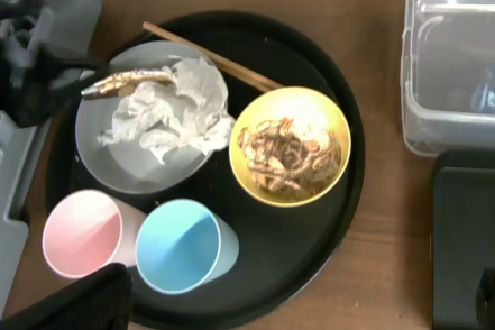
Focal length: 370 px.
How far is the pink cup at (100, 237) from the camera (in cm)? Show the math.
Actual size: about 8.4 cm
Opposite edges: (45, 226), (133, 245)
Size in the image = sqrt((133 - 45)^2 + (245 - 226)^2) = 90 px
Depth = focal length * actual size / size in the image = 370 * 8.4 / 90 = 34.5 cm
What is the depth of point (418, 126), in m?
0.33
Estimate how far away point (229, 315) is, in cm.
35.4
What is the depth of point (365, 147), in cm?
39.4
